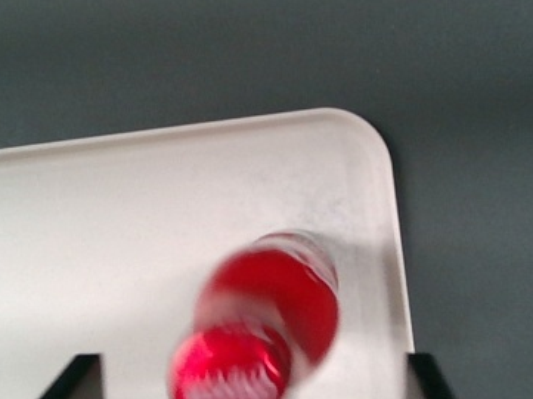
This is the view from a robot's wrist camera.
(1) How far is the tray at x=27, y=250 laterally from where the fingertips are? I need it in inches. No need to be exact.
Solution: 5 inches left
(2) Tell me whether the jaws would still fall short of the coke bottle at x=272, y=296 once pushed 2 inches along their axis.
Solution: no
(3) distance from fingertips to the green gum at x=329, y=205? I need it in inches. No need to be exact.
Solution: green gum not visible
